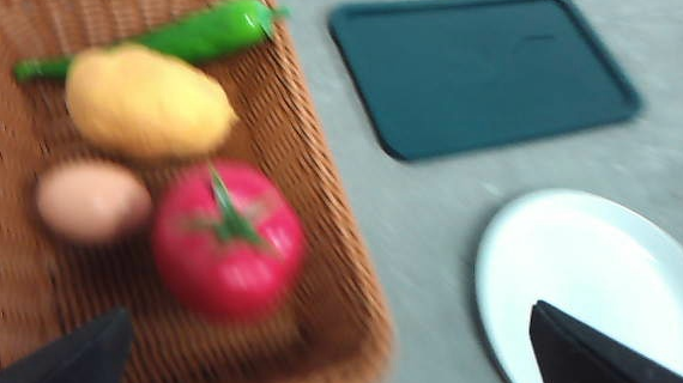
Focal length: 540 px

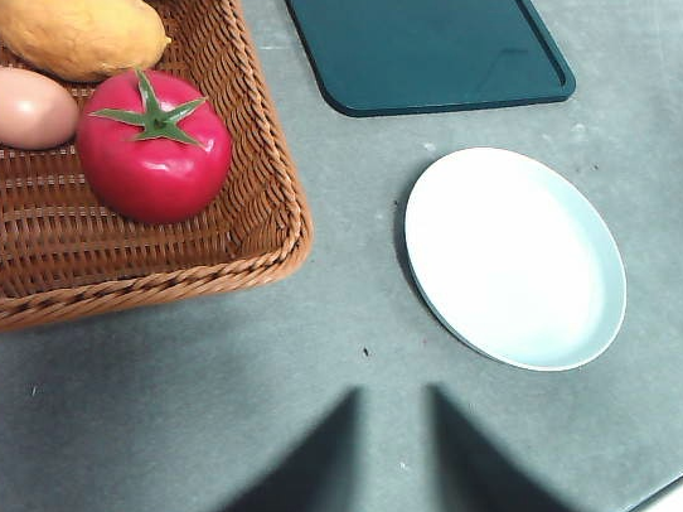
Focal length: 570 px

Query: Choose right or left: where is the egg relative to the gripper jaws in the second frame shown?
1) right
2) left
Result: 2
